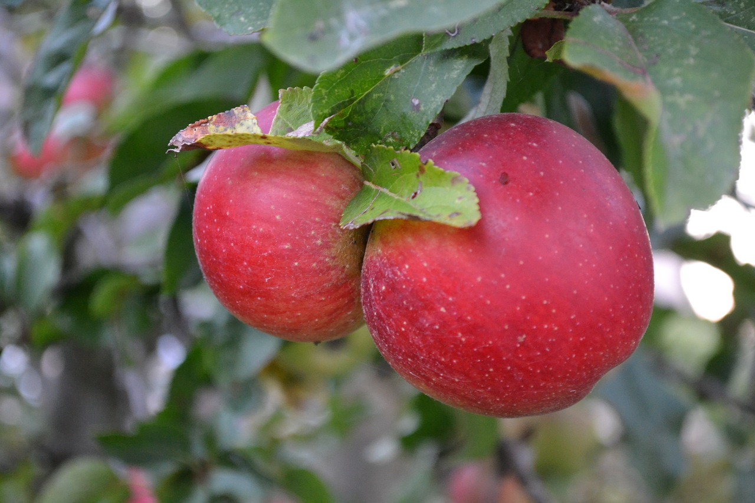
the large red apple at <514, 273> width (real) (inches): 2.9
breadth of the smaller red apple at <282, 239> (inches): 2.6
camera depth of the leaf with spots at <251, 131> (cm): 26.6
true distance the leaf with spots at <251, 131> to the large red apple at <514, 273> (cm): 7.7
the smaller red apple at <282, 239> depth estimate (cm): 28.0
